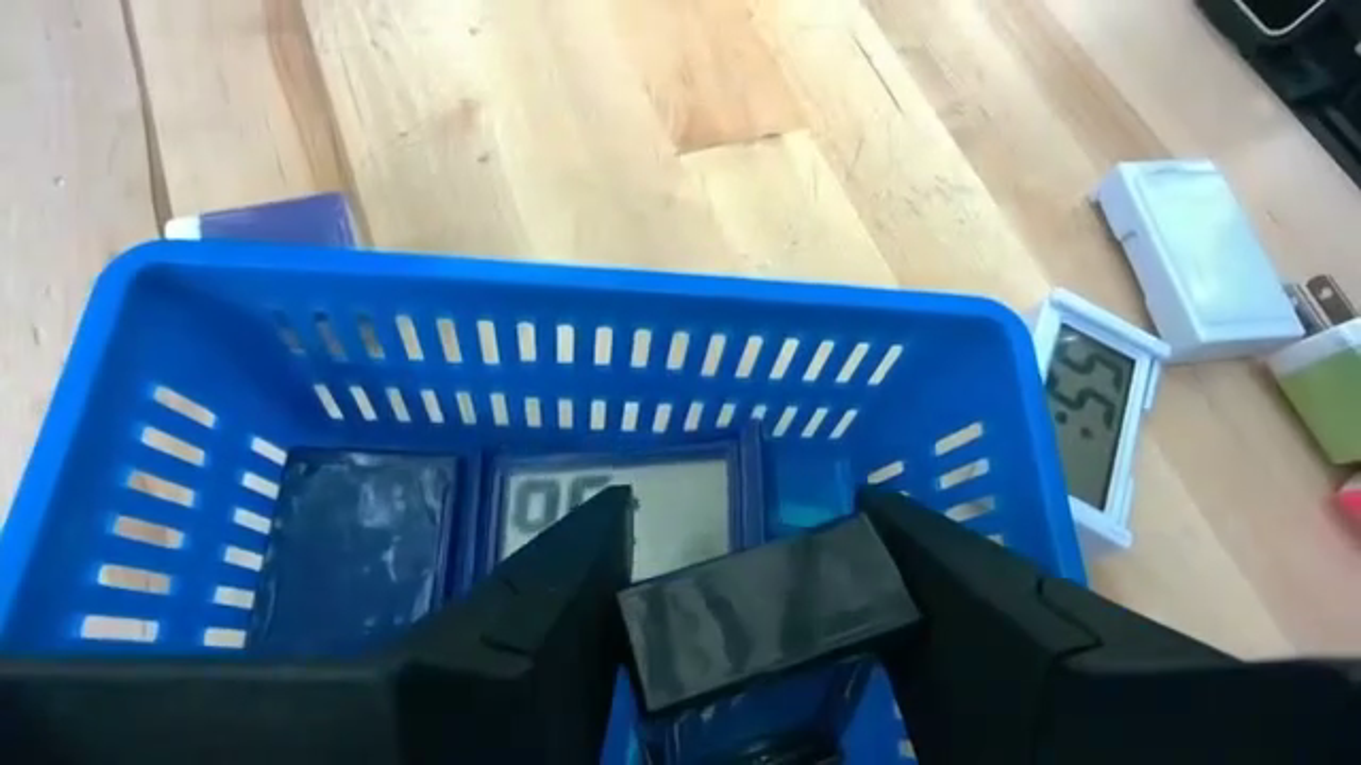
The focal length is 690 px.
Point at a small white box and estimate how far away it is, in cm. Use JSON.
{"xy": [1217, 300], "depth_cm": 19.1}
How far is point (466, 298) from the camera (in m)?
0.113
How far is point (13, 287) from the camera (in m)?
0.157
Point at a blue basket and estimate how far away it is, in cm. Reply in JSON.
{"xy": [224, 370], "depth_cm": 12.0}
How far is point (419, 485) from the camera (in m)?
0.138
